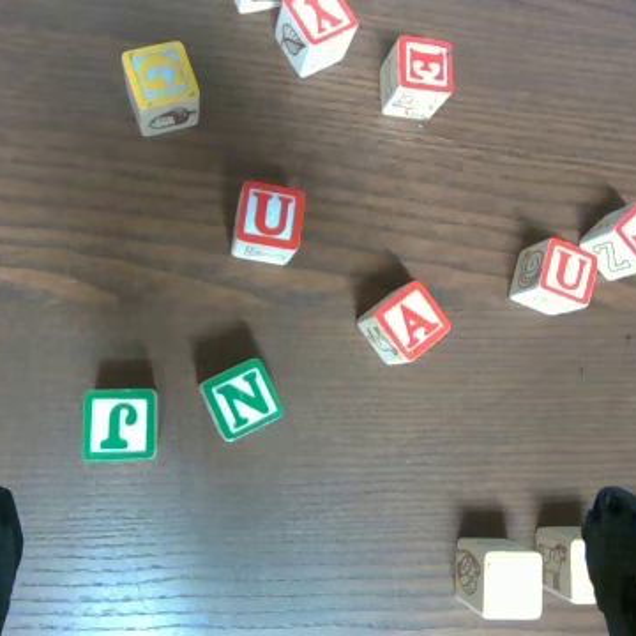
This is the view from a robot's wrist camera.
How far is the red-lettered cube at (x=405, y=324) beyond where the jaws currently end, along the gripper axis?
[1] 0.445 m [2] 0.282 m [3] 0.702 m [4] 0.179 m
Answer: 4
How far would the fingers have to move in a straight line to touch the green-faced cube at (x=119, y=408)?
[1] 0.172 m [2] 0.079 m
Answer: 1
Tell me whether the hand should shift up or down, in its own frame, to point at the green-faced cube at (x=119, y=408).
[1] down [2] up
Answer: 1
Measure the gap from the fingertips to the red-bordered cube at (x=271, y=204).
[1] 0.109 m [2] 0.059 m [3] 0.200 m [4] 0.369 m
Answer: 3
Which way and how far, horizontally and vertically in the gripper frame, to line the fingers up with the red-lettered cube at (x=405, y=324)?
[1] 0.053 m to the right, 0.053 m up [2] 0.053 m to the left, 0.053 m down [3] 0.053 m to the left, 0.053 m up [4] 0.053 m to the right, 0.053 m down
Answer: 4
